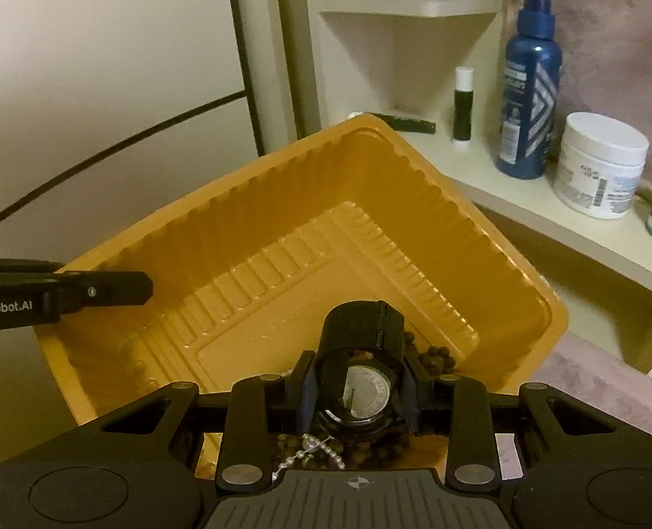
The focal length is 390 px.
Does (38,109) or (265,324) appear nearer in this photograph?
(265,324)

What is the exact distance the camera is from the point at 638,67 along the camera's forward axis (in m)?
0.180

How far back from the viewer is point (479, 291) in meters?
0.258

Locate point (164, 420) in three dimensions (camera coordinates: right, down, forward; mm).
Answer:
(-34, 32, 72)

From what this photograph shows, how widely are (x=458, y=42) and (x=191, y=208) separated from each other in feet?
0.897

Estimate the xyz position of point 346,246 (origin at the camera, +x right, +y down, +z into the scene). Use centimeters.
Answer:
(1.4, -1.2, 27.8)

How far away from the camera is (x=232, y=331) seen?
0.234 meters

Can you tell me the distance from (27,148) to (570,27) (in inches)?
21.36

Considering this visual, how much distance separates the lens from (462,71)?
0.271 meters

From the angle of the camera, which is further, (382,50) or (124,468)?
(382,50)

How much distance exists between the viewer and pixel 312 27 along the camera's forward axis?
0.984ft

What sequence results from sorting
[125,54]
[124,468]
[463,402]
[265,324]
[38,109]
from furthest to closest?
1. [125,54]
2. [38,109]
3. [265,324]
4. [463,402]
5. [124,468]

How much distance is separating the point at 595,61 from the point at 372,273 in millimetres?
228

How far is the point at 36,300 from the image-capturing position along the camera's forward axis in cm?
13.4

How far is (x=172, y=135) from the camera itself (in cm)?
47.5

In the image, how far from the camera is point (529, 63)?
0.697ft

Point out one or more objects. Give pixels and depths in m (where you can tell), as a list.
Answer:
- blue spray bottle (531, 84): 0.219 m
- pearl chain (328, 454)
- white corner shelf (544, 211): 0.237 m
- tray (263, 228): 0.250 m
- white jar (599, 164): 0.200 m
- lip balm (464, 102): 0.287 m

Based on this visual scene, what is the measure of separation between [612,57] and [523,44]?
2.70 inches
